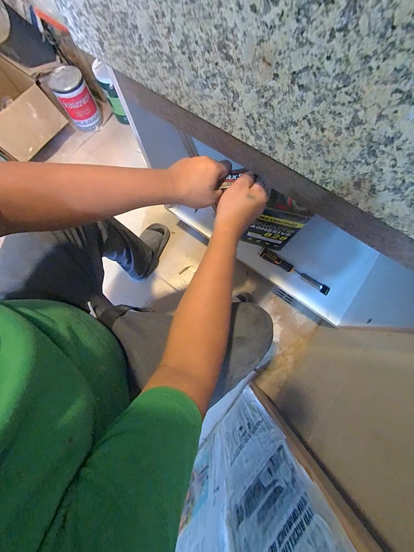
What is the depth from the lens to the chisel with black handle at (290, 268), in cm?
72.2
